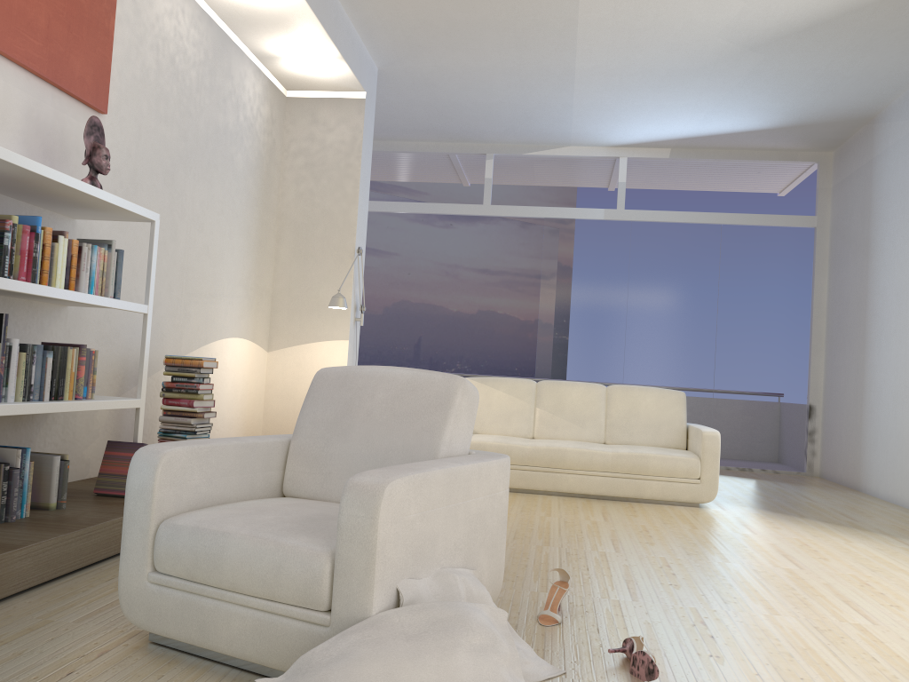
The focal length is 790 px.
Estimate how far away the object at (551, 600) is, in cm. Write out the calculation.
Endpoints: (561, 568), (547, 626)
Physical span ~ 21.5 cm
Apparent span = sqrt((561 - 547)**2 + (626 - 568)**2) = 60 px
Distance from the camera = focal length * physical span / apparent span = 790 * 21.5 / 60 = 283.1 cm
